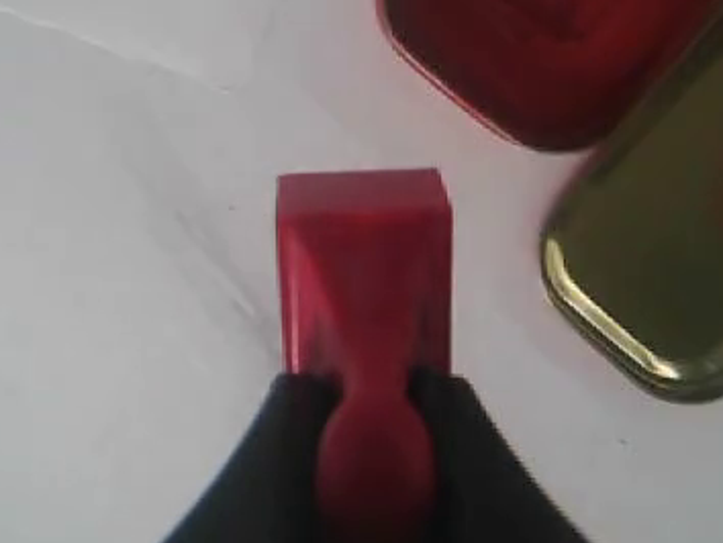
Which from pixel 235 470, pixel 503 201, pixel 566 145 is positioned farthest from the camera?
pixel 503 201

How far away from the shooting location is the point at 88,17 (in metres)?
0.27

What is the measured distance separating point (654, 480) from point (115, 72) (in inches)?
8.06

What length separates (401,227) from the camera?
0.11 meters

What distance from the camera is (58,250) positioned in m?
0.28

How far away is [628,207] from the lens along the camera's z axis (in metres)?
0.30

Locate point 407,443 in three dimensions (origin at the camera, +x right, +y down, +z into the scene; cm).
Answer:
(0.4, 1.6, 9.9)

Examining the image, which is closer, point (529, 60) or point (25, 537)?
point (529, 60)

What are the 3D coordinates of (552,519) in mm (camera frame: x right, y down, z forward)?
(16, 21, 87)

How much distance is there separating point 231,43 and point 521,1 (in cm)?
8.0

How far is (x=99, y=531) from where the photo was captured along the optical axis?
0.30 metres

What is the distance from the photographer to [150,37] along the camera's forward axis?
26.9 cm

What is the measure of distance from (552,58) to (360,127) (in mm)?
57

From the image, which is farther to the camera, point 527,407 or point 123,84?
point 527,407

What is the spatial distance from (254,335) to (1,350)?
0.07m

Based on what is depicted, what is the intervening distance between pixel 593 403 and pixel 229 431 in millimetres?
110

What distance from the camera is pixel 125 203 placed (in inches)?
11.03

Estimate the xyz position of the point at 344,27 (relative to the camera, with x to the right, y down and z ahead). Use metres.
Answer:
(-0.005, -0.068, 0.274)

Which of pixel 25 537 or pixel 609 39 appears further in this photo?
pixel 25 537

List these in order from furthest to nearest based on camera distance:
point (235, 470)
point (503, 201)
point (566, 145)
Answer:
point (503, 201)
point (566, 145)
point (235, 470)

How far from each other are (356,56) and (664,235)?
10.7cm

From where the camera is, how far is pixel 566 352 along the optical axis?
0.31 m

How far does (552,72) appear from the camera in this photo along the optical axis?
27.4 centimetres
